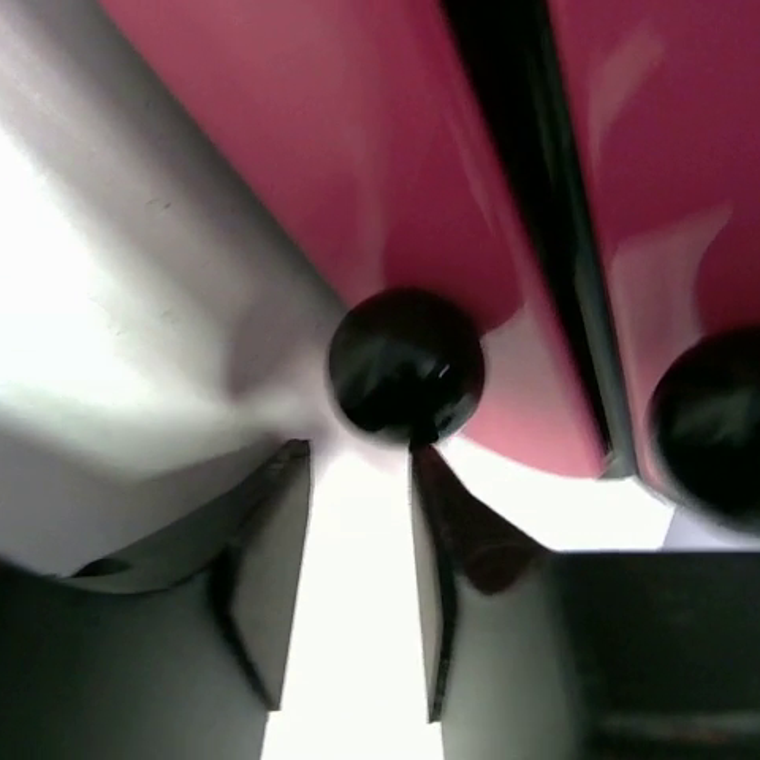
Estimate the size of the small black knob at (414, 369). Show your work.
True size ≈ 3.0 cm
Opposite edges: (335, 337), (479, 395)
Size in pixels = √((479 - 335)² + (395 - 337)²) = 155 px
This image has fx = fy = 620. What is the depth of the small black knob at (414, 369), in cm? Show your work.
Distance from the camera = focal length · true size / size in pixels = 620 · 3.0 / 155 = 12.0 cm
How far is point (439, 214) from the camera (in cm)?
9.5
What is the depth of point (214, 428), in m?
0.131
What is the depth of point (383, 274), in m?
0.117
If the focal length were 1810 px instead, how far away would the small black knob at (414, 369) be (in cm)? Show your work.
Distance from the camera = focal length · true size / size in pixels = 1810 · 3.0 / 155 = 35.0 cm
